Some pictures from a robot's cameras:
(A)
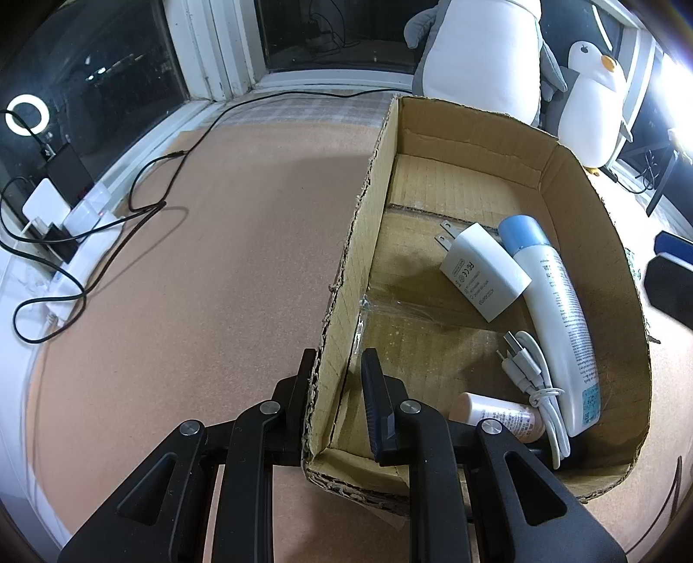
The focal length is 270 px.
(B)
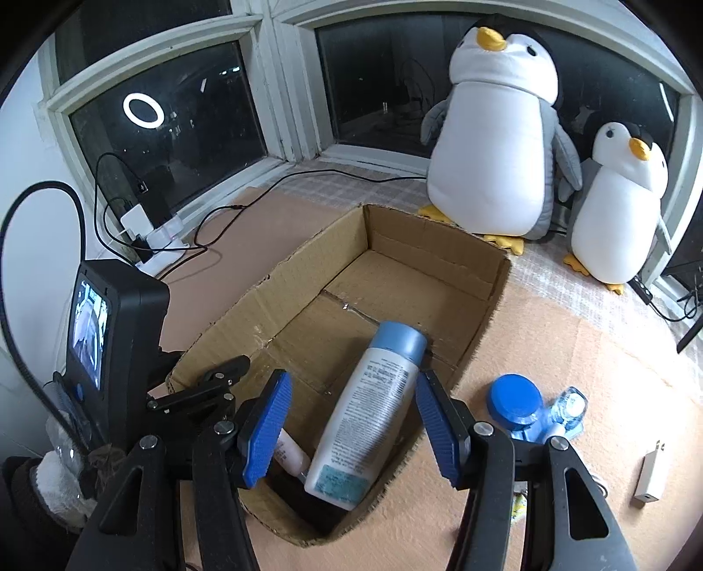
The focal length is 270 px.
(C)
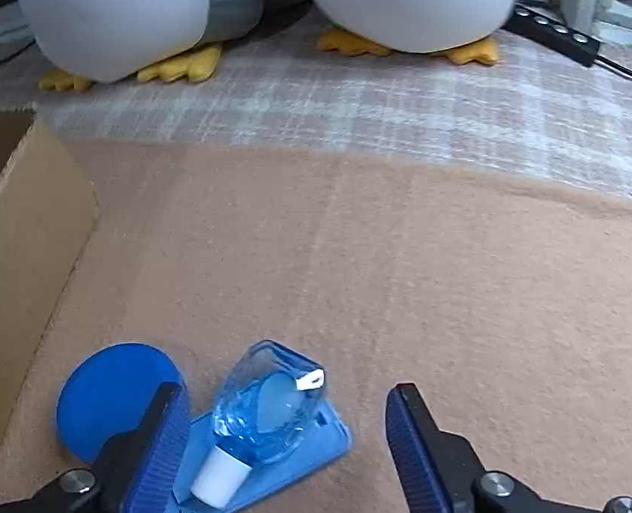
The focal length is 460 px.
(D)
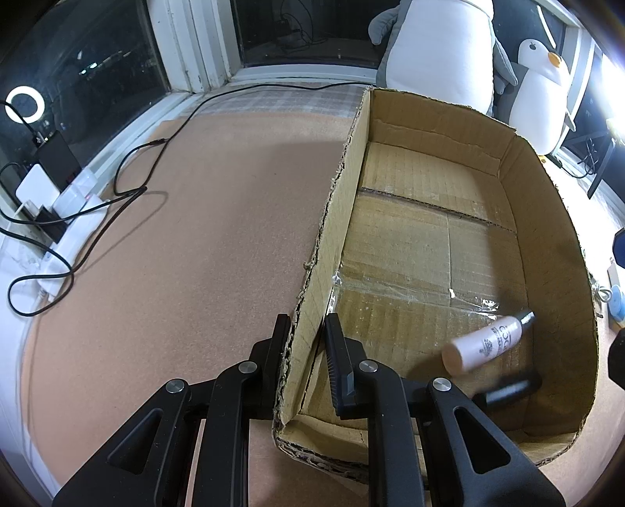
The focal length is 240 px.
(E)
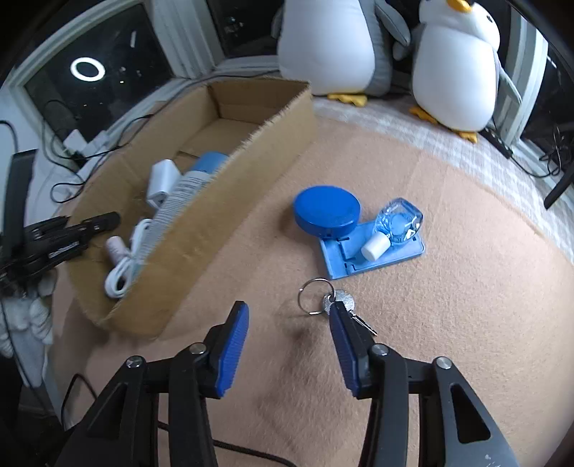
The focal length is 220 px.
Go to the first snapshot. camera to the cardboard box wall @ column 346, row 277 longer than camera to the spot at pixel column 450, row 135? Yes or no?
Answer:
No
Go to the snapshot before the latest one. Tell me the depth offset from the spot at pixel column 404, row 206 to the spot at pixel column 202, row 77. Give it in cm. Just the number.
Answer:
16
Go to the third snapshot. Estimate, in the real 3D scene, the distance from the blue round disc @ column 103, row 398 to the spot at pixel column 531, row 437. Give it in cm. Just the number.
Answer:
15
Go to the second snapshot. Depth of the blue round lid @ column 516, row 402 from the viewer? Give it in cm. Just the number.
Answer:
17
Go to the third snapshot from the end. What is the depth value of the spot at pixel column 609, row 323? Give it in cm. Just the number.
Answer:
15
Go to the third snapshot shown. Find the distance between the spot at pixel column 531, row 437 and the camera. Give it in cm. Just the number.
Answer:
13
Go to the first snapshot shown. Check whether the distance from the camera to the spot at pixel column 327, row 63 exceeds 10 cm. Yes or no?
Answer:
Yes
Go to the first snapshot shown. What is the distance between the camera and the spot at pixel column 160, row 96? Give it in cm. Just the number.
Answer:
28
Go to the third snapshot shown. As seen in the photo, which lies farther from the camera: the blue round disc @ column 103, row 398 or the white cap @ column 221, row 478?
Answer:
blue round disc
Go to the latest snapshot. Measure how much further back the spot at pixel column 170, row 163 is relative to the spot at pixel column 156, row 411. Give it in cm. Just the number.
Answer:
13
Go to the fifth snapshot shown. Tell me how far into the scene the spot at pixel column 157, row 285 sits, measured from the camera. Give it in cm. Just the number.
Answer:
12
